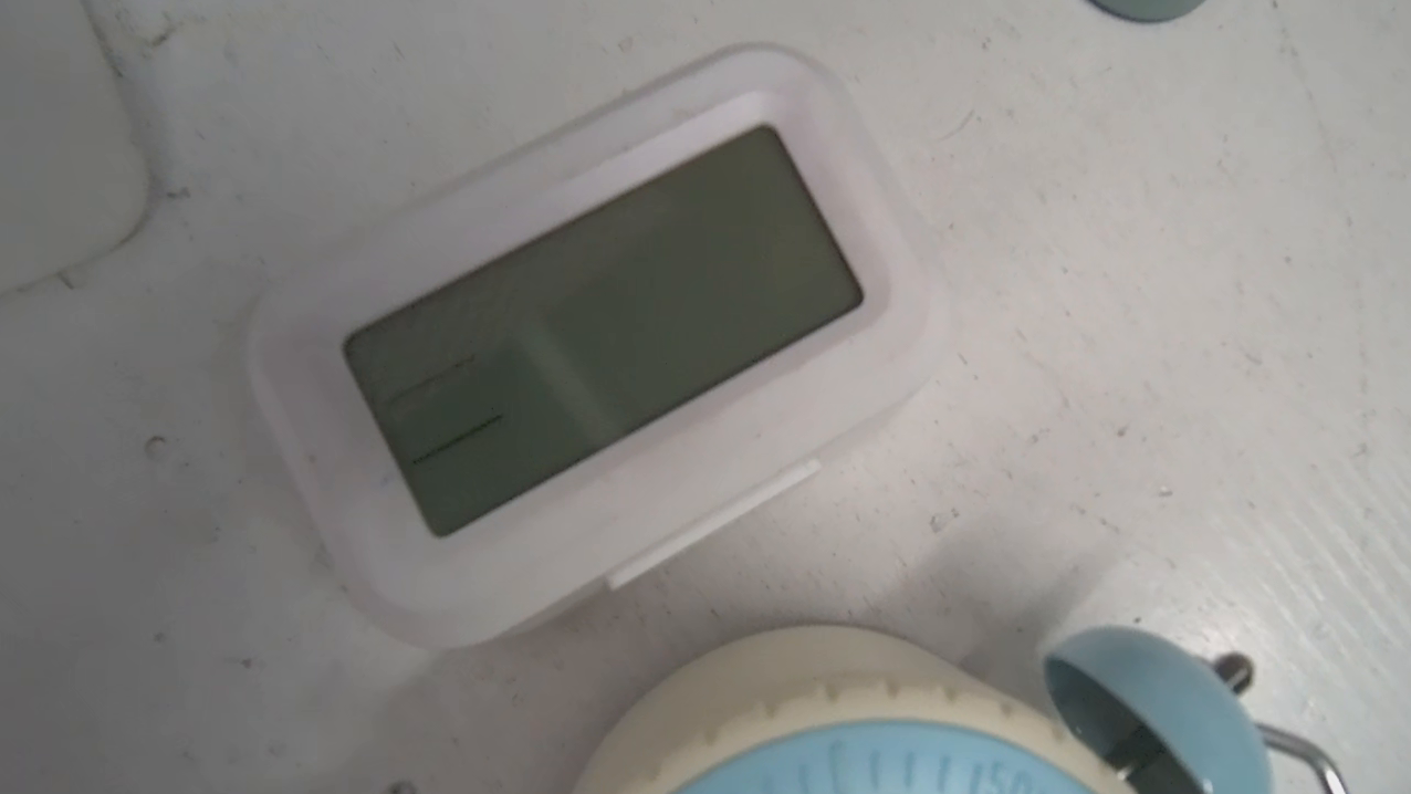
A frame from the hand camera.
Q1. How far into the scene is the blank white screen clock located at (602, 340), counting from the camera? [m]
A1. 0.117

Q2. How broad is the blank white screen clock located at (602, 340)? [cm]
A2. 6.6

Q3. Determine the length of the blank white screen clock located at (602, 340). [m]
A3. 0.105

